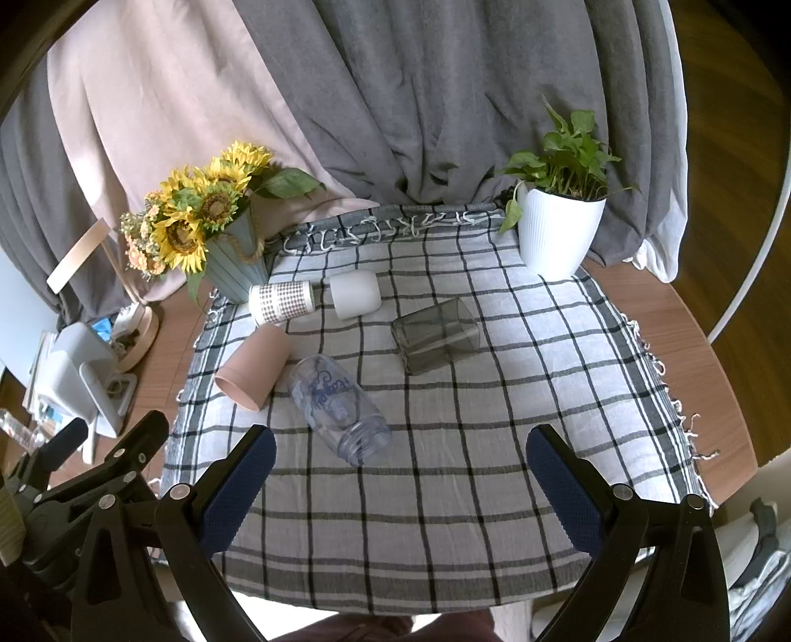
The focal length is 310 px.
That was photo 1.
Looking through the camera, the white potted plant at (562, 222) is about 14 inches away.
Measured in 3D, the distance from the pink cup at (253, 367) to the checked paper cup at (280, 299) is 5 inches.
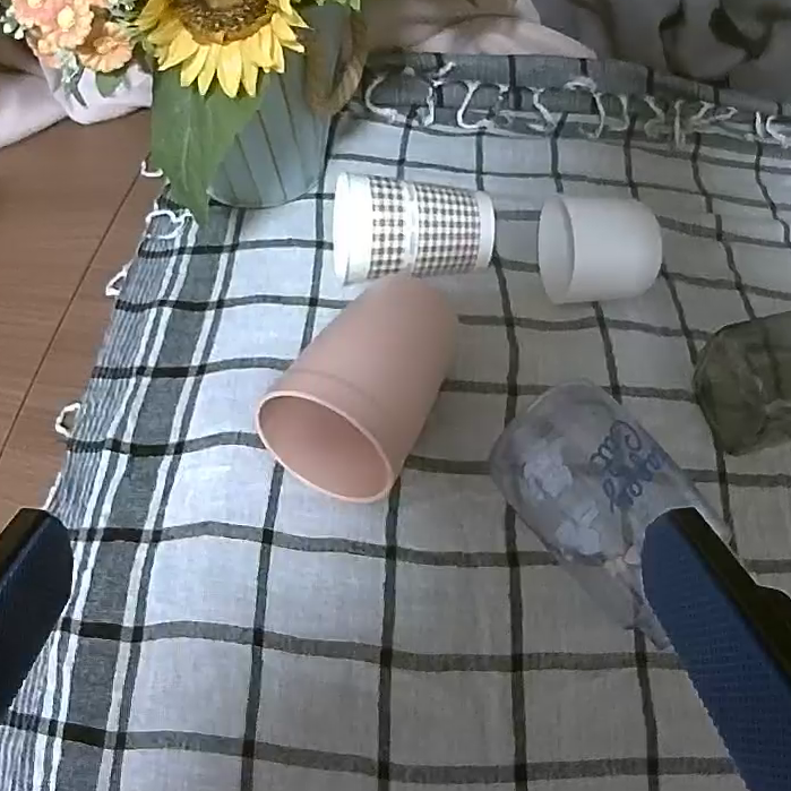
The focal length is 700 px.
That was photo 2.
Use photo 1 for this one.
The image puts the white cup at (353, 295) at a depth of 16 inches.
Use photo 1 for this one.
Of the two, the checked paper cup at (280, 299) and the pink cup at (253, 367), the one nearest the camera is the pink cup.
